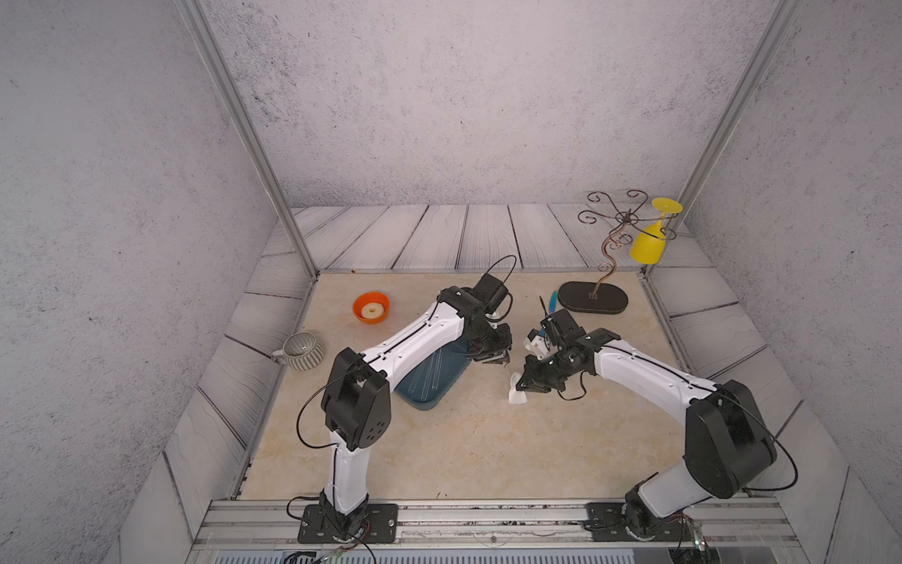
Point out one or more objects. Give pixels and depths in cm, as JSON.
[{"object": "grey striped ceramic mug", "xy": [294, 353], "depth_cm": 100.8}, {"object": "aluminium front rail", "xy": [493, 525], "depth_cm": 75.6}, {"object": "cream ring donut", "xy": [369, 310], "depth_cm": 107.7}, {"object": "black metal scroll stand", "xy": [601, 298], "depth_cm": 112.9}, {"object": "yellow plastic goblet", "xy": [648, 246], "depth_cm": 98.8}, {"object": "orange plastic bowl", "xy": [370, 307], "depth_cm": 108.6}]
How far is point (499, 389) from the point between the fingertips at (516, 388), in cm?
11.3
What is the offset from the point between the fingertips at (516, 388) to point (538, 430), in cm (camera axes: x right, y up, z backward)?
5.9, -11.4, -3.4
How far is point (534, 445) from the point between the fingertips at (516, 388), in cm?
14.8
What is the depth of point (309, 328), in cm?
109.0
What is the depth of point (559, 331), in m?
0.715
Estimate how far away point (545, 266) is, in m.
1.266
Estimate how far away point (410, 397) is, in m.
0.916
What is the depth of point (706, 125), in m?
0.906
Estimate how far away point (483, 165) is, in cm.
98.8
